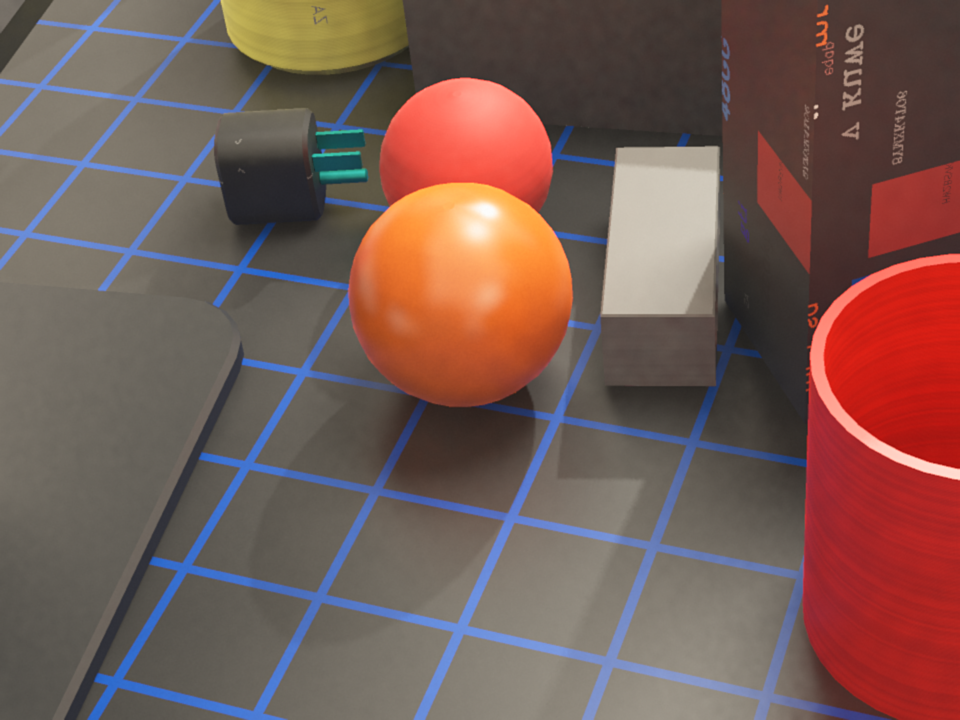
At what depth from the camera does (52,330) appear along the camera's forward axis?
60.0 cm

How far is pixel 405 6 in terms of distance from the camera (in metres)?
0.655

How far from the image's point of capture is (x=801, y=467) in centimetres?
53.8

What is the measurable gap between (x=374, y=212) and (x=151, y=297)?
8.6cm

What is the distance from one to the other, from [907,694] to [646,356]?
14.0 centimetres

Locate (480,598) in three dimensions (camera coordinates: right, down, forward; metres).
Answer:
(0.000, 0.065, 0.513)

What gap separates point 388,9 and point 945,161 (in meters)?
0.264

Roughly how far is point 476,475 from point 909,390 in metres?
0.131

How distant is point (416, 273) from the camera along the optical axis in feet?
1.727

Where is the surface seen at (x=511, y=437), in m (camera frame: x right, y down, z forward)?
(0.009, 0.023, 0.558)

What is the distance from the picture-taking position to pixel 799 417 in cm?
55.3

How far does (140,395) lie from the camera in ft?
1.879

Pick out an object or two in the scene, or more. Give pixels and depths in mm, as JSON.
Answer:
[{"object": "plug", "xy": [281, 165], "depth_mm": 623}, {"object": "ball", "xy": [467, 143], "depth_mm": 585}]

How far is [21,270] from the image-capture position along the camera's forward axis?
0.641 meters

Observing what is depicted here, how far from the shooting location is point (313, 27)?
692 millimetres

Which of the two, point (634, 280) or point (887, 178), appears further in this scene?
point (634, 280)

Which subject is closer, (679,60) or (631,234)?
(631,234)

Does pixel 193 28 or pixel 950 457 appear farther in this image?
pixel 193 28
